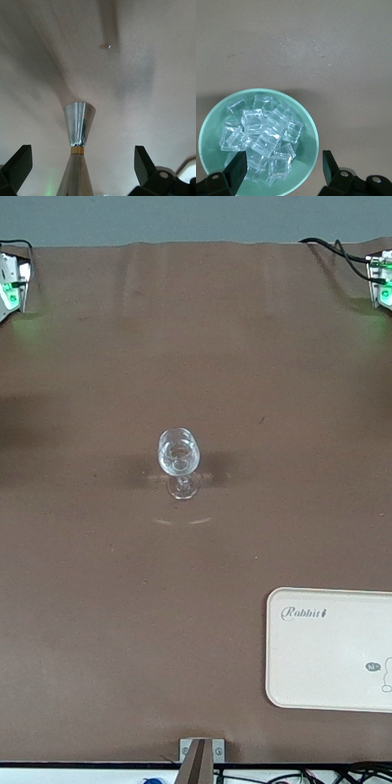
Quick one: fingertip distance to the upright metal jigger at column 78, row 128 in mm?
I'd put it at 37 millimeters.
